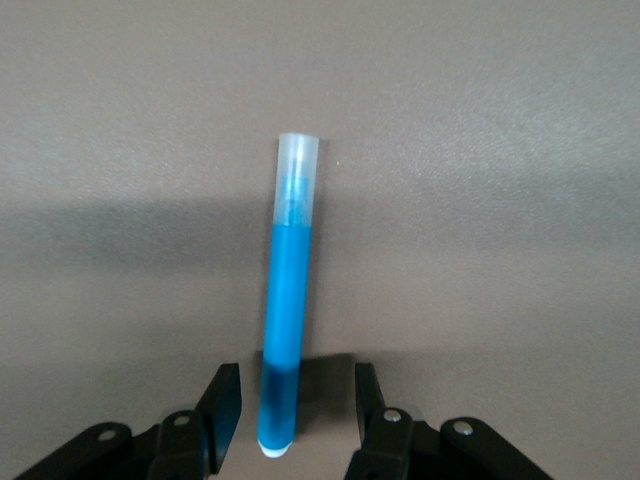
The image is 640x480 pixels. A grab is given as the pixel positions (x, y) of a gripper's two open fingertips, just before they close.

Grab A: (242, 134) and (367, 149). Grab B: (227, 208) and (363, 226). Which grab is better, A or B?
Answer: B

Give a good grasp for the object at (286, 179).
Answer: [[242, 293], [334, 301]]

